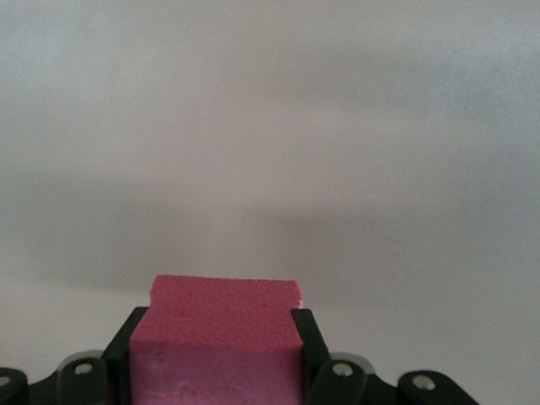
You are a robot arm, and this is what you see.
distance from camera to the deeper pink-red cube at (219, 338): 133 mm
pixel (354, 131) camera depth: 265 mm
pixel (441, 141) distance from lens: 269 mm
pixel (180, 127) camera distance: 259 mm
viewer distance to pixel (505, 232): 291 mm
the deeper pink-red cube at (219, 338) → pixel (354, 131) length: 170 mm
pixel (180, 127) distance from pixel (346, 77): 103 mm
